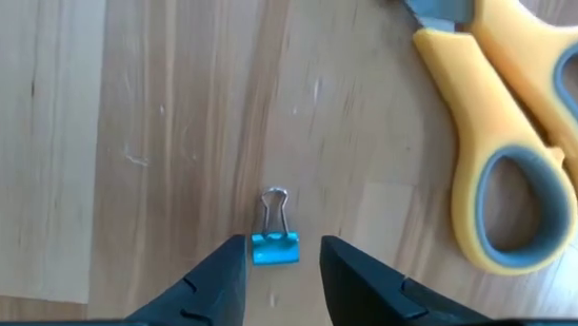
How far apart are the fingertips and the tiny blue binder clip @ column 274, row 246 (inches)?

0.2 inches

